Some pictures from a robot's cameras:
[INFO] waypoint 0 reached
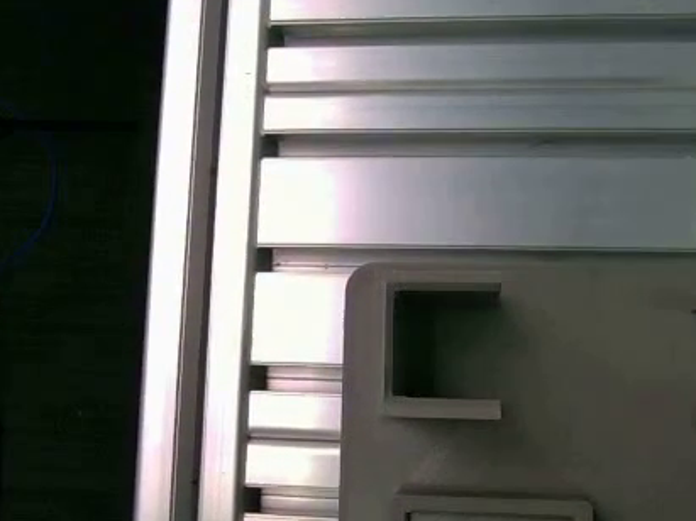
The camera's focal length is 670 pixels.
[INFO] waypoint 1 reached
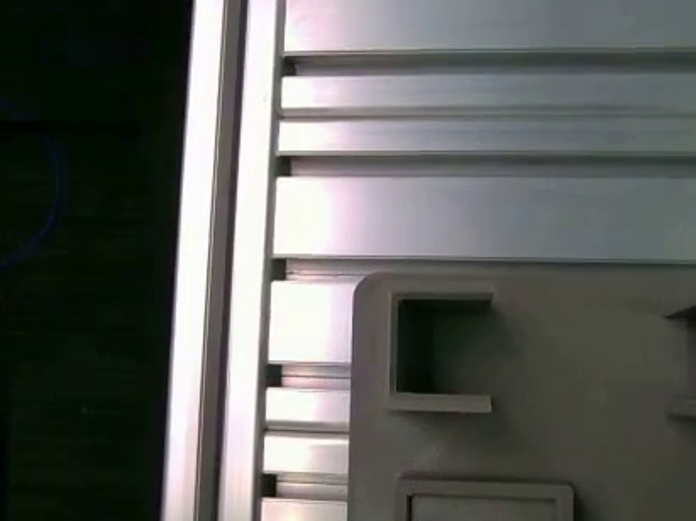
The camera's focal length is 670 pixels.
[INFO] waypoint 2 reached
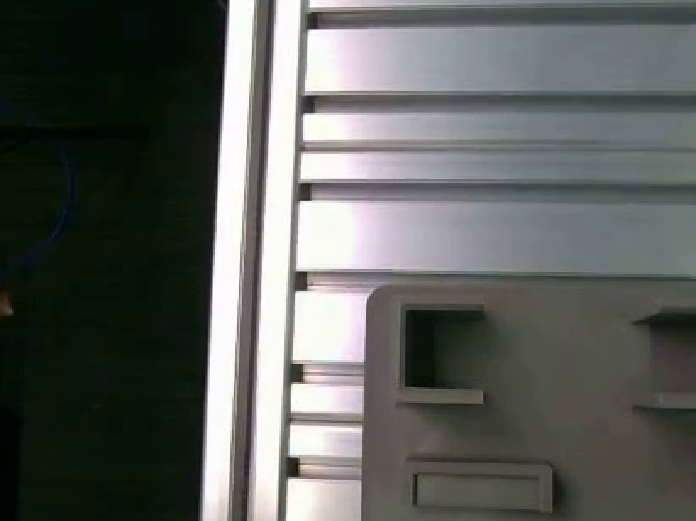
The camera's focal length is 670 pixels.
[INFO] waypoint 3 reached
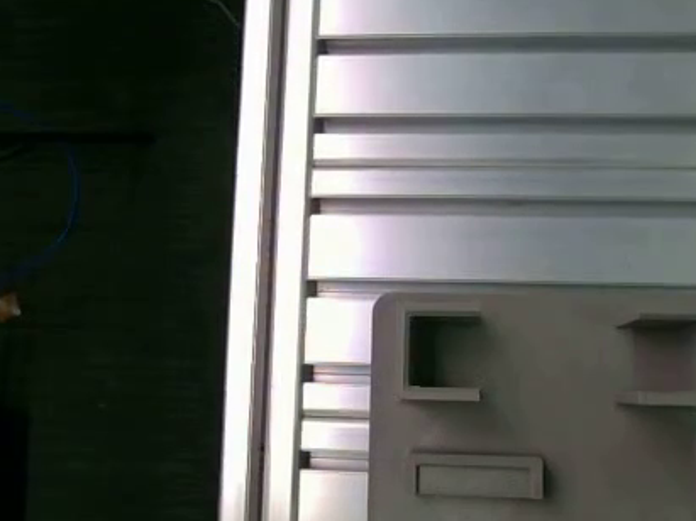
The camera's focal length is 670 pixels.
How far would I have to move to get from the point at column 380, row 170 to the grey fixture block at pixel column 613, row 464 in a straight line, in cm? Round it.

17 centimeters or so.

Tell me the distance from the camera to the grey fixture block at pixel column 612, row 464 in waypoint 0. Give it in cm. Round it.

The depth is 19 centimeters.

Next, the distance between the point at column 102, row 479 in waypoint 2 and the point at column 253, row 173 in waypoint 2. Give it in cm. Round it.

I'd say 93 centimeters.

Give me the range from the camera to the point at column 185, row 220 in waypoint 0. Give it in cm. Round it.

The camera is 23 centimeters from the point at column 185, row 220 in waypoint 0.

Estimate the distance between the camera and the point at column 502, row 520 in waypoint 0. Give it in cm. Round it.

Around 18 centimeters.

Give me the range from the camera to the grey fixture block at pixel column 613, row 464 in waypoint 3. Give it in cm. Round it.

28 centimeters or so.

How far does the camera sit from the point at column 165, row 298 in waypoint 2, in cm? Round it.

111 centimeters, roughly.

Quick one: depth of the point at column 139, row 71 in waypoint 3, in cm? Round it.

About 125 centimeters from the camera.

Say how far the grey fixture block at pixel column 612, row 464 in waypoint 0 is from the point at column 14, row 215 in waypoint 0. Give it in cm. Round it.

Somewhere around 110 centimeters.

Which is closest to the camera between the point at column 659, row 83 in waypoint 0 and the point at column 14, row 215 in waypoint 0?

Should be the point at column 659, row 83 in waypoint 0.

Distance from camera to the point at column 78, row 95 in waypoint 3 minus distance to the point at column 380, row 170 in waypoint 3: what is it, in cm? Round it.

The point at column 78, row 95 in waypoint 3 is farther by 94 centimeters.

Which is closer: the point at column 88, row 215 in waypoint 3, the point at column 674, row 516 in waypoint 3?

The point at column 674, row 516 in waypoint 3, by the look of it.

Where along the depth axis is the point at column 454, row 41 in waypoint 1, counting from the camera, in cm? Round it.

It's 25 centimeters away.

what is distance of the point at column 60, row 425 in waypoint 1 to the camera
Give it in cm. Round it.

Depth: 105 centimeters.

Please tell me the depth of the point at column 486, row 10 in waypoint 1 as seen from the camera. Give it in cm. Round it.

Somewhere near 25 centimeters.

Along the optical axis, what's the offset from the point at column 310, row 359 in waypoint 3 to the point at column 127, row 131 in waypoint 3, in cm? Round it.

Approximately 92 centimeters.

